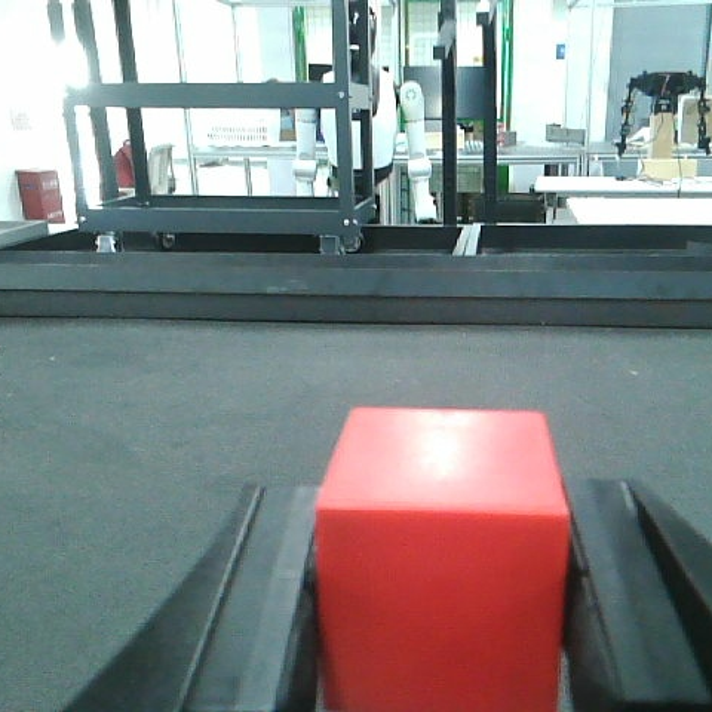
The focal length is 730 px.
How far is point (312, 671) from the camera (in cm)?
8.8
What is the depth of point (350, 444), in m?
0.101
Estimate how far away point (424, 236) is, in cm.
179.1
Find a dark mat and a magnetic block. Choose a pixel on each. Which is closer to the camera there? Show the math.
Dark mat: at (137, 430), depth ≈ 70.2 cm
Magnetic block: at (444, 564), depth ≈ 8.9 cm
Compare the depths: 8.9 < 70.2
Closer to the camera: magnetic block
